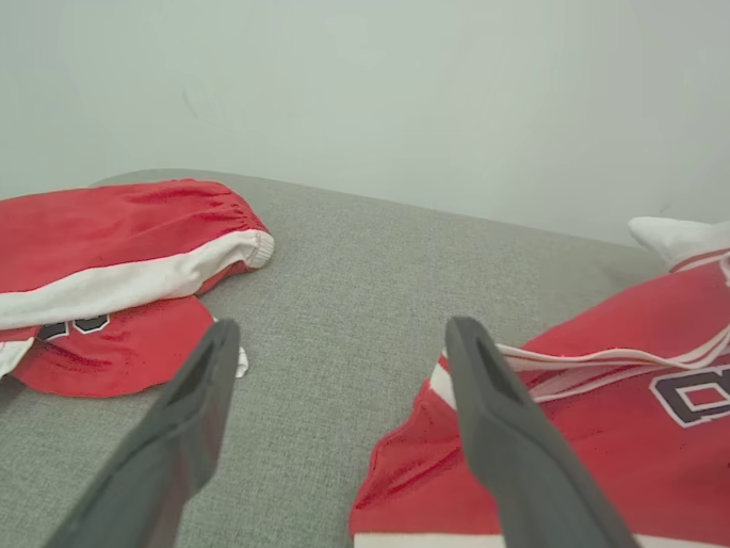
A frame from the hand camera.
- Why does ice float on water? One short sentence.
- Ice floats because it is less dense than liquid water.
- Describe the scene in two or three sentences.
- Two gripper fingers reach over a grey fabric-like surface with a pale wall behind it. Crumpled red and white clothing lies on the left and on the right, with dark, white-edged markings visible on both sides.
- What's the distance to the garment at pixel <720, 414> from the camera position? Give it in cm. A rough figure will do.
- 21 cm
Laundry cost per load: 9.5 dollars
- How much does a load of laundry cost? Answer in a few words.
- 9.5 dollars
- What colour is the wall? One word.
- White
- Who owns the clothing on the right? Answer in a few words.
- Can't tell from the photo.
